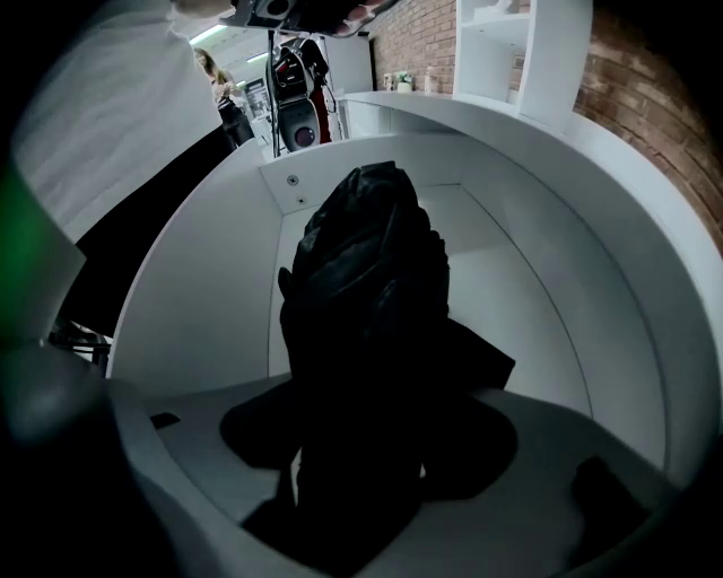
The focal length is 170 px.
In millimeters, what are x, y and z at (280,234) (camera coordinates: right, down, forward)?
(-108, -71, 198)

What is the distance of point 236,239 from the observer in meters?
0.119

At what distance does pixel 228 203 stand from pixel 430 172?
234 millimetres

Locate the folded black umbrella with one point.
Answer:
(367,271)

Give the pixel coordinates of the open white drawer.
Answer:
[531,282]

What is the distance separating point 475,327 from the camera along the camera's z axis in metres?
0.121

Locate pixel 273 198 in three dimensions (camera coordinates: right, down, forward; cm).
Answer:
(-11.9, -11.9, 18.9)

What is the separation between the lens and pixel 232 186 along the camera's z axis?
0.114m

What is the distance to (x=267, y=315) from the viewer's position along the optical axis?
0.145 m

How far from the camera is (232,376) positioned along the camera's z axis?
0.088m

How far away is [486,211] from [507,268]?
0.090 m

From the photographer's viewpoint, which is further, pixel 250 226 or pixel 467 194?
pixel 467 194

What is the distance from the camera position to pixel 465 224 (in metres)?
0.173

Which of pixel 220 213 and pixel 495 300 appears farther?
pixel 495 300

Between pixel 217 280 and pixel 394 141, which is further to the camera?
pixel 394 141

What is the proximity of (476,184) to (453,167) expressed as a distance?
0.128ft

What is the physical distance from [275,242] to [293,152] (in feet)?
0.351

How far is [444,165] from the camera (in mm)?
185

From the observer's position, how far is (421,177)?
19.9 cm
